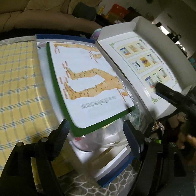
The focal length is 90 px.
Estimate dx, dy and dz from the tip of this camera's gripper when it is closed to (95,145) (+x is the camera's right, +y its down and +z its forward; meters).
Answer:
(0.000, 0.052, 0.025)

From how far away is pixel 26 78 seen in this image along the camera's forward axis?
22.4cm

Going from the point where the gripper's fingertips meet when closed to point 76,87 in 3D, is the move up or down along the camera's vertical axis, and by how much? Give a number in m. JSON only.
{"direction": "up", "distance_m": 0.056}

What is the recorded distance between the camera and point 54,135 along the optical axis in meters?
0.081

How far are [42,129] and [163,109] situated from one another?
389 millimetres

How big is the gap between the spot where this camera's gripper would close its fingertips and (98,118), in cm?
4.3

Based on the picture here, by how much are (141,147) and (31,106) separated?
0.836 ft

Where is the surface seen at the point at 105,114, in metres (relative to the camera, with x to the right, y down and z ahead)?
(0.016, 0.033, 0.186)

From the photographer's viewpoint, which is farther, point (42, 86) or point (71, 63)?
point (42, 86)

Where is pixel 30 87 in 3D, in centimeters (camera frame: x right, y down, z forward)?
(-19.9, -3.2, 22.2)

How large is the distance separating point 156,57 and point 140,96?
223 millimetres

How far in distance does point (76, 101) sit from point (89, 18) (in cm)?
150.8

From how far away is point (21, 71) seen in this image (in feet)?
0.725

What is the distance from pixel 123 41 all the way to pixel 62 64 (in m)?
0.319

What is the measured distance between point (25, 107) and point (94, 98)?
0.183m

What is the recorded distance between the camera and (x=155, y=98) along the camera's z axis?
0.961ft

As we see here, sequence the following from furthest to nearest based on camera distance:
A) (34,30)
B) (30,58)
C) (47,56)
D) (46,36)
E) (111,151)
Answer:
(34,30)
(30,58)
(46,36)
(47,56)
(111,151)

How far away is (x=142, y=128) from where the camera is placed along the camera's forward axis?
259 mm

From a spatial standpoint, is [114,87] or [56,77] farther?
[114,87]

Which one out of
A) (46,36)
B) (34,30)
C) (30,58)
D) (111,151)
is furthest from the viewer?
(34,30)

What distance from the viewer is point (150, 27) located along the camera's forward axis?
307mm

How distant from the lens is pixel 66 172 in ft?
0.536

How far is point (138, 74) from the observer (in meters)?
0.315

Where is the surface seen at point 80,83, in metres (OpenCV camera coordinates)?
(-0.037, -0.031, 0.196)

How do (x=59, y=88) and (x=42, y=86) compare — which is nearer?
(x=59, y=88)

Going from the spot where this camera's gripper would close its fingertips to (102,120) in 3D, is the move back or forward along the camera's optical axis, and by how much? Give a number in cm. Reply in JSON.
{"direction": "forward", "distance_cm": 4.4}

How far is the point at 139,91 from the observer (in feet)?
0.985
